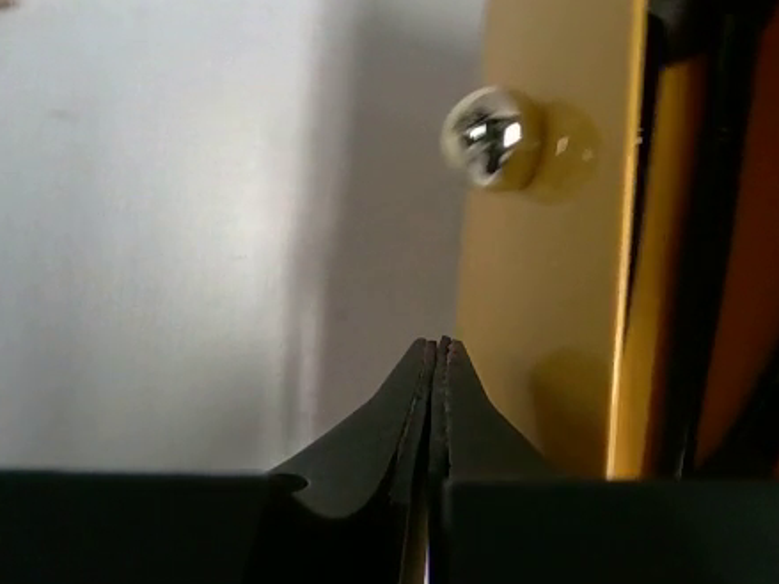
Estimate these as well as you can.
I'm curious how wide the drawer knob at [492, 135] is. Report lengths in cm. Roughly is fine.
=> 2 centimetres
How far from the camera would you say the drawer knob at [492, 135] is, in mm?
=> 143 millimetres
